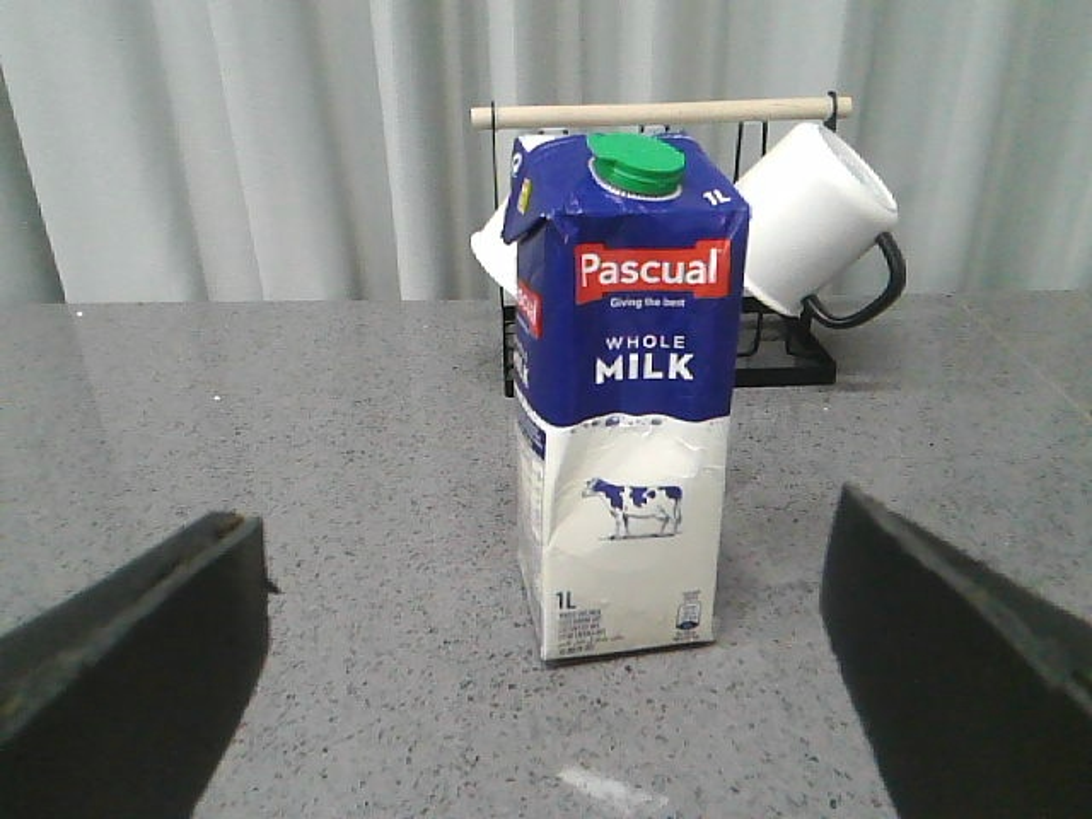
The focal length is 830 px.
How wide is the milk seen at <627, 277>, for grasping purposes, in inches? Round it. 3 in.
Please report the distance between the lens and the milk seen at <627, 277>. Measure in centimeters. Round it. 28 cm.
